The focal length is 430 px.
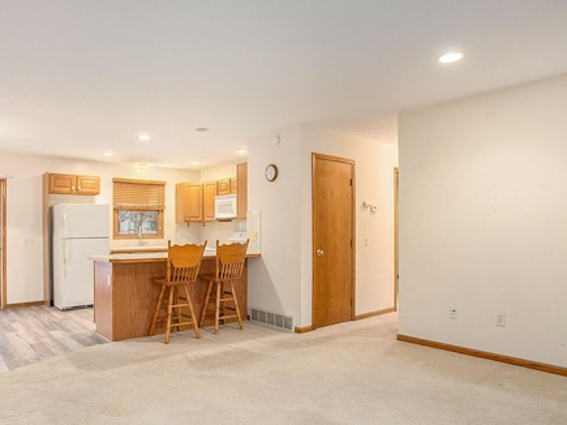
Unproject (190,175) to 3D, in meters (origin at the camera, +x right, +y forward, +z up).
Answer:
(-1.86, 8.50, 0.74)

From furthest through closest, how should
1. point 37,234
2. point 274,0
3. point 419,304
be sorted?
point 37,234
point 419,304
point 274,0

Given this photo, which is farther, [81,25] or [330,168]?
[330,168]

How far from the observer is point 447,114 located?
4428 mm

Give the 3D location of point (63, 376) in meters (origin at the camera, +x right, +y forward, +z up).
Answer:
(-1.78, 3.25, -1.32)

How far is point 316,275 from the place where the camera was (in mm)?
5130

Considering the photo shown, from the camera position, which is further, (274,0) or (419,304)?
(419,304)

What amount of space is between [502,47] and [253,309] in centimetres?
384

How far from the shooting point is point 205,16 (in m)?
2.54

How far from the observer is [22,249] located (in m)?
6.36

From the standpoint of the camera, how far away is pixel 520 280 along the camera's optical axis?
3.92 m

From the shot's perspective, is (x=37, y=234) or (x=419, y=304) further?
(x=37, y=234)

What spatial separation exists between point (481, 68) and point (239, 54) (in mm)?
1880

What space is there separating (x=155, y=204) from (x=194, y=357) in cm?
463

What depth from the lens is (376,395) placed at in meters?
3.07

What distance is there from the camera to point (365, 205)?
5855mm

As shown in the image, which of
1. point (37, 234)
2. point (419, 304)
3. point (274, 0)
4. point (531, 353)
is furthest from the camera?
point (37, 234)

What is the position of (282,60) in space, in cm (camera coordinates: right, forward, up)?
(-2, 323, 111)

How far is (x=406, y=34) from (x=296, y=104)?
159 centimetres

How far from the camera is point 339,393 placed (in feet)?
10.2

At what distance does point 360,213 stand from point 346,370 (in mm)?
2583

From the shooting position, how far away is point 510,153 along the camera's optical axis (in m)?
4.02

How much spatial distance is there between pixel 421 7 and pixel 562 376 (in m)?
3.05
